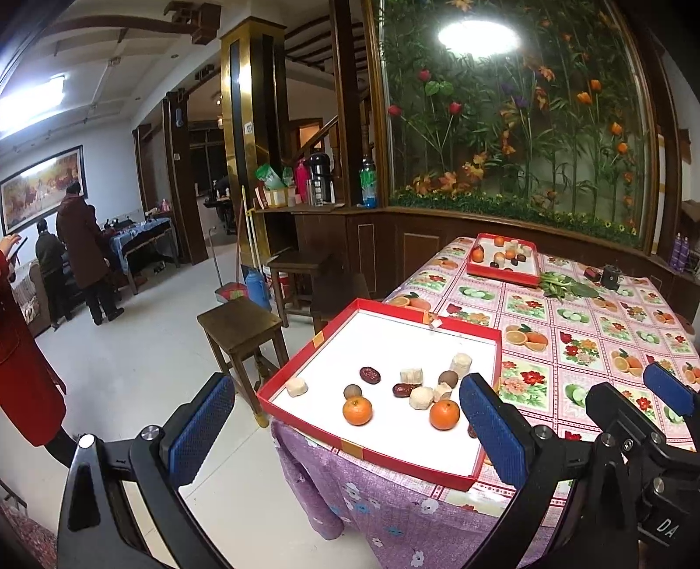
> How far does the camera sit from the spot at pixel (310, 90)?
About 3.81 meters.
> How far does the camera sit from the white floor at (394, 337)?
About 0.42 meters.
> How far does the camera sit from the spot at pixel (191, 304)?
About 2.21 meters.
> How far does the camera sit from the spot at pixel (556, 391)?
About 0.28 meters.
> How far does the camera sit from the spot at pixel (381, 369)?
About 0.35 meters.
> How far does the camera sit from the spot at pixel (347, 280)?
About 1.32 meters.
